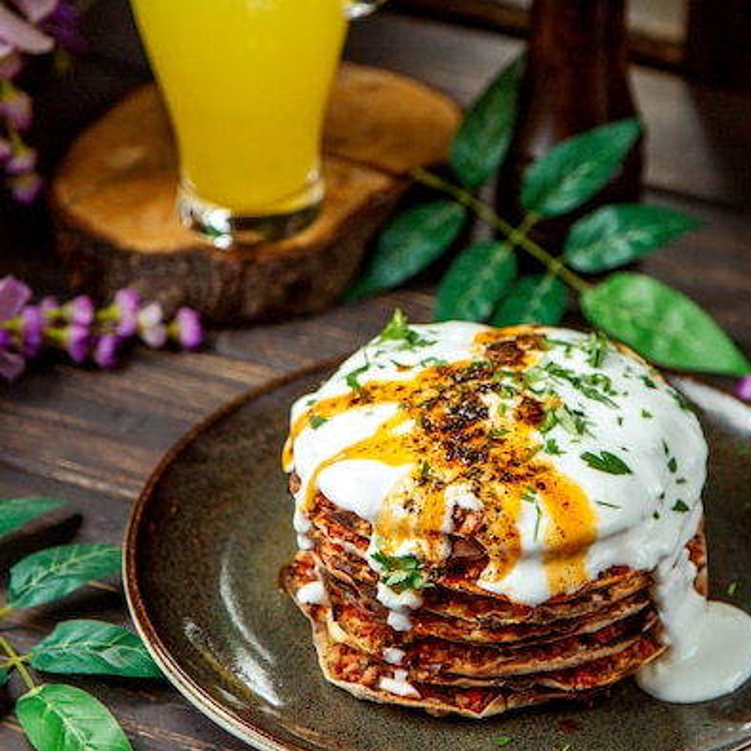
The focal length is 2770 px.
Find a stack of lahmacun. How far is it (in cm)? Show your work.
Pixel: (492, 517)
Edges: (286, 567), (706, 460)
Span in pixels = sqrt((706 - 286)^2 + (567 - 460)^2) = 433 px
Real span: about 14.9 cm
Distance = focal length * real span / span in pixels = 2770 * 14.9 / 433 = 95.3 cm
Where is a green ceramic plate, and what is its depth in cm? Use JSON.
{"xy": [532, 750], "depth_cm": 94.9}
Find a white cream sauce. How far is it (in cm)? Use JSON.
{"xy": [555, 494], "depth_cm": 93.9}
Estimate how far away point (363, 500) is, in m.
0.94
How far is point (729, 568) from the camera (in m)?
1.03
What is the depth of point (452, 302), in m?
1.18
